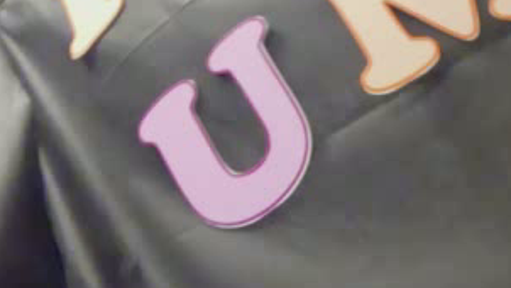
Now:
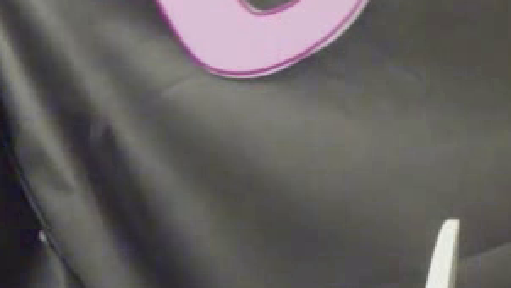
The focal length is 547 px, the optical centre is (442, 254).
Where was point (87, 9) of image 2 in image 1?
[119, 165]
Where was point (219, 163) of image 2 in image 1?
out of view
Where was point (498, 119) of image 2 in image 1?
[411, 253]
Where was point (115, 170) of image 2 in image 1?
out of view
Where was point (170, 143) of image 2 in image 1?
[181, 278]
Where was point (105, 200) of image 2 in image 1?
out of view
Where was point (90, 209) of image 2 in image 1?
out of view
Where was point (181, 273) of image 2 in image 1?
out of view
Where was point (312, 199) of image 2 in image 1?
out of view
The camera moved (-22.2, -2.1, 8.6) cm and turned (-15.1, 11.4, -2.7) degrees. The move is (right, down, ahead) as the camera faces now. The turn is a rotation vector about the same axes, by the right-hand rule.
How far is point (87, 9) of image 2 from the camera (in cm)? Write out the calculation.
Same point in image 1: (119, 165)
Lens distortion: too large to triangulate
Depth by eye ≈ 55.3 cm
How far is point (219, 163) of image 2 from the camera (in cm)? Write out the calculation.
Same point in image 1: out of view, so can't triangulate
Depth by eye ≈ 57.7 cm
